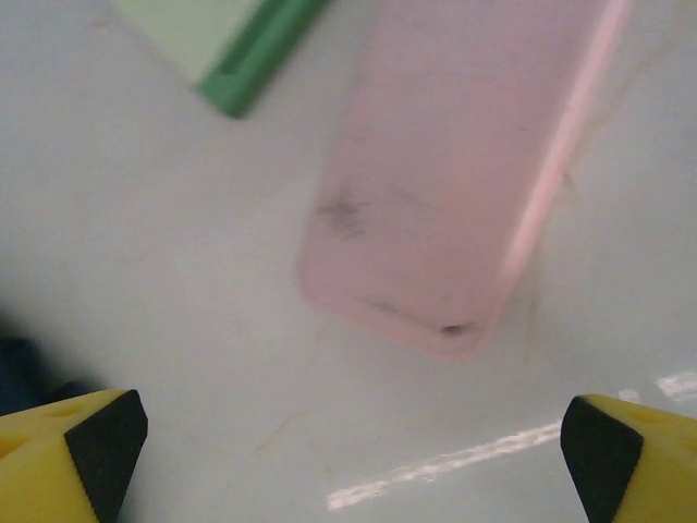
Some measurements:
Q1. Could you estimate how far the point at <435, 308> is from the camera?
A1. 17.9 cm

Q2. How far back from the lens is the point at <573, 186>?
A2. 18.4 cm

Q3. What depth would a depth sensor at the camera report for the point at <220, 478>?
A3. 25.2 cm

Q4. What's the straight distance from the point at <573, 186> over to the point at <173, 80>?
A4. 20.5 cm

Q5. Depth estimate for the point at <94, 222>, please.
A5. 25.2 cm

